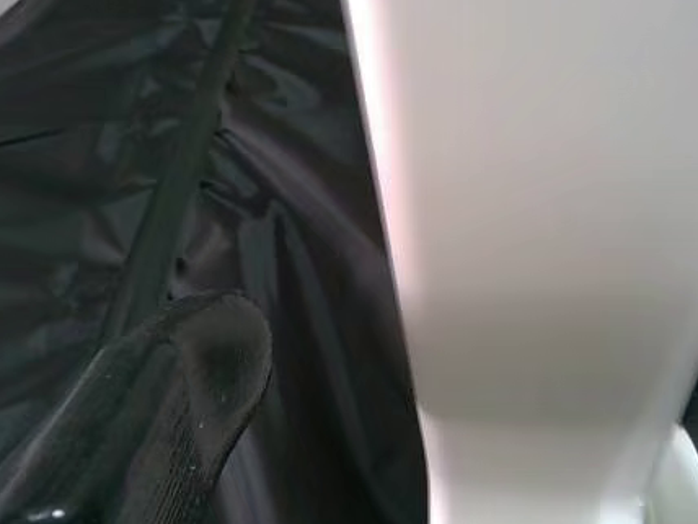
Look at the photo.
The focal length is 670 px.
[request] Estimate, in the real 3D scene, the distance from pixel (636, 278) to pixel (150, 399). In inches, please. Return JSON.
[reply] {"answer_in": 2.0}
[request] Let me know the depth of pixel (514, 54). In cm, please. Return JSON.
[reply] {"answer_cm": 5.3}
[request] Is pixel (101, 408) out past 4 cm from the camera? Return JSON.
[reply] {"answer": true}
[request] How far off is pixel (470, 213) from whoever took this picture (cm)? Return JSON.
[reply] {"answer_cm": 6.1}
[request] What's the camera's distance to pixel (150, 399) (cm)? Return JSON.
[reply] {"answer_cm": 7.2}
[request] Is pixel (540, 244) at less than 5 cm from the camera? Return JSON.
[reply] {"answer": false}
